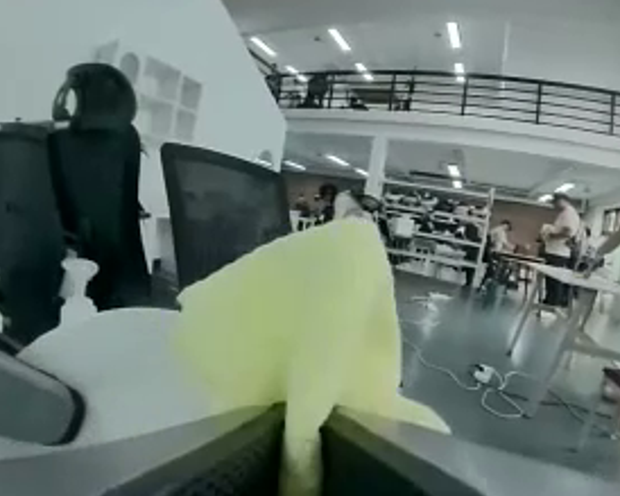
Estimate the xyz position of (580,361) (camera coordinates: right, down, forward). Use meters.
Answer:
(2.185, 0.931, 2.285)

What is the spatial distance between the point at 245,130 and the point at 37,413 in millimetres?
3974

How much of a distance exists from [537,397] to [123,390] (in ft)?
6.608

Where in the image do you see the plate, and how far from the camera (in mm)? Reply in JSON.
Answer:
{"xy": [105, 347], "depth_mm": 119}

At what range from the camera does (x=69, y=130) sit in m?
0.758

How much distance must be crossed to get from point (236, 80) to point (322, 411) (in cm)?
393.3

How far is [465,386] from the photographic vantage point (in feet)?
5.983

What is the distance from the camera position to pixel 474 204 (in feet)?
17.231

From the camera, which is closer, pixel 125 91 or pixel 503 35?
pixel 125 91

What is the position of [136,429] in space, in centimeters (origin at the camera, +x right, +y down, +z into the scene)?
(-6.5, 6.9, 11.3)

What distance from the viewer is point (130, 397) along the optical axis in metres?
0.115

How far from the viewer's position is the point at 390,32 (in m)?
5.198

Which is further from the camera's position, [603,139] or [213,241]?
[603,139]

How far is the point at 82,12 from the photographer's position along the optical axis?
1.697m

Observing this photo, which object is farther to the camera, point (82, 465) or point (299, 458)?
point (299, 458)

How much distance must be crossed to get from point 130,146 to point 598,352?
208.9 cm

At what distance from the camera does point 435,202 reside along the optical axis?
17.541ft

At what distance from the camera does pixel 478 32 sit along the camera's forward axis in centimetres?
462.1
